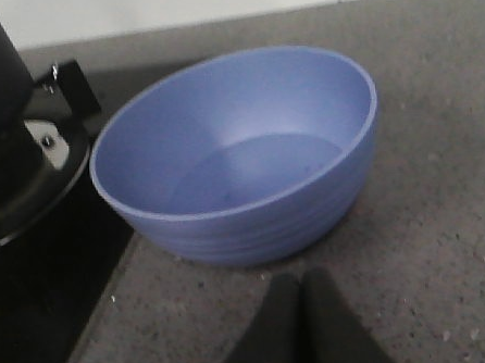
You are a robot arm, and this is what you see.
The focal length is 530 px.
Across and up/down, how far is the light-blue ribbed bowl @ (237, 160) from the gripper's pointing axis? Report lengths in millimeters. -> 39 mm to the left, 43 mm down
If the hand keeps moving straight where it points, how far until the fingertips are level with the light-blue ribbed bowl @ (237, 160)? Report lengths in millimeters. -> 217 mm
